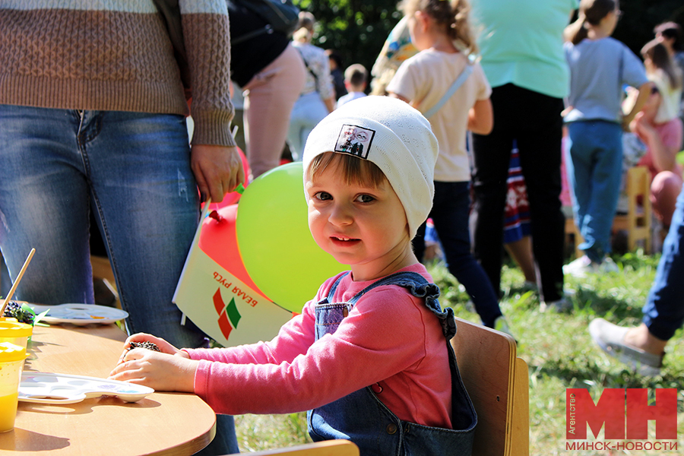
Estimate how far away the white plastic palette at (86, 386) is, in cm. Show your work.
Endpoints: (19, 382), (153, 392)
Real size: about 16.9 cm
Apparent size = sqrt((153 - 19)^2 + (392 - 382)^2) = 134 px
Focal length: about 1430 px
Distance = focal length * real size / apparent size = 1430 * 16.9 / 134 = 180.4 cm
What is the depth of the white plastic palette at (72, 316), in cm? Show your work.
Endpoints: (34, 312), (128, 313)
Real size: about 14.0 cm
Apparent size = sqrt((128 - 34)^2 + (313 - 312)^2) = 94 px
Distance = focal length * real size / apparent size = 1430 * 14.0 / 94 = 213.0 cm
